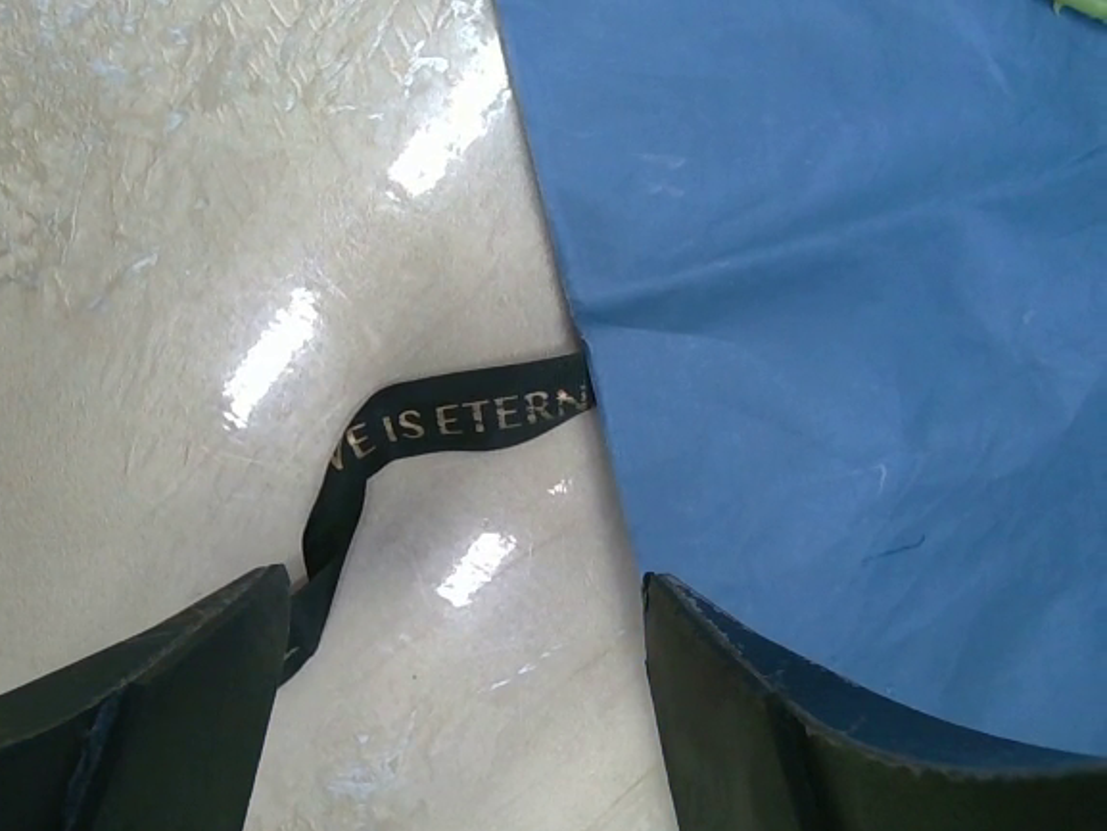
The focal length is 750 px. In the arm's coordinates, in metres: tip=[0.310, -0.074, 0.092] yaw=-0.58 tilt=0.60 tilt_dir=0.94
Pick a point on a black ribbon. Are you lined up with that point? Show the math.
Black ribbon: pixel (495, 407)
Spot straight below the gripper: (466, 481)
Gap right in the image ≈ 0.009 m
Gap up in the image ≈ 0.024 m
Image right, in the arm's axes = (cos(yaw), sin(yaw)) = (cos(-0.58), sin(-0.58)) = (0.836, -0.548)
Image up, in the arm's axes = (-sin(yaw), cos(yaw)) = (0.548, 0.836)
Move = gap right × image right + gap up × image up = 0.009 × (0.836, -0.548) + 0.024 × (0.548, 0.836) = (0.021, 0.015) m
Goal = tip + move = (0.310, -0.074) + (0.021, 0.015) = (0.331, -0.059) m
Distance to move = √(0.021² + 0.015²) = 0.026 m
Lined up (within 0.02 m)? 0.026 ≥ 0.02, so no
